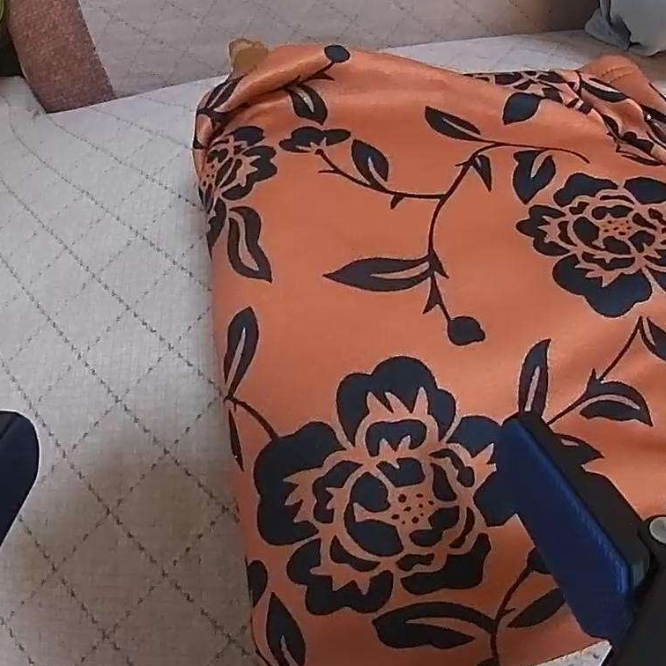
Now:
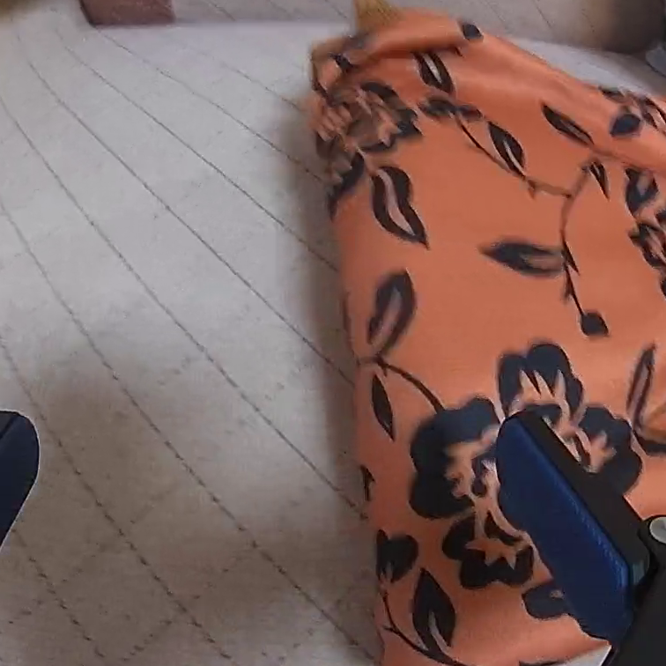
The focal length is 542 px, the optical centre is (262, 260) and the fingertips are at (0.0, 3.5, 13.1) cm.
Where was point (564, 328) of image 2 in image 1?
[426, 339]
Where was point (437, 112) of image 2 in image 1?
[297, 143]
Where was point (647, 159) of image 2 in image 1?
[547, 137]
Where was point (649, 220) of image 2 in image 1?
[544, 204]
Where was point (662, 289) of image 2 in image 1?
[556, 276]
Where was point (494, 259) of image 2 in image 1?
[343, 282]
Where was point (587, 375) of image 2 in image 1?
[458, 385]
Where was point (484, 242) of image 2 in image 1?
[333, 266]
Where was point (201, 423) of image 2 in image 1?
[118, 468]
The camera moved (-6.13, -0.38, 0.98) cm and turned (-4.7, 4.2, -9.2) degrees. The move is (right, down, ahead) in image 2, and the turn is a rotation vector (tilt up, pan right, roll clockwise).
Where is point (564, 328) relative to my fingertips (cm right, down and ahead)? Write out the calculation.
In image 1: (426, 339)
Lens distortion: too large to triangulate
Depth: about 15.2 cm
Right of the camera: about 9.6 cm
Down from the camera: about 2.2 cm
From the fingertips = (right, down, depth) - fingertips = (9.6, 2.2, 15.2) - (0.0, 3.5, 13.1) = (9.6, -1.3, 2.1) cm
Between the fingers? no
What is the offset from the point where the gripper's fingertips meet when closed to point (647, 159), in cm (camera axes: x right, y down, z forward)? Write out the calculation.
In image 1: (547, 137)
Lens distortion: too large to triangulate
Depth: about 19.5 cm
Right of the camera: about 17.2 cm
Down from the camera: about -4.5 cm
From the fingertips = (right, down, depth) - fingertips = (17.2, -4.5, 19.5) - (0.0, 3.5, 13.1) = (17.2, -8.0, 6.4) cm
Between the fingers? no
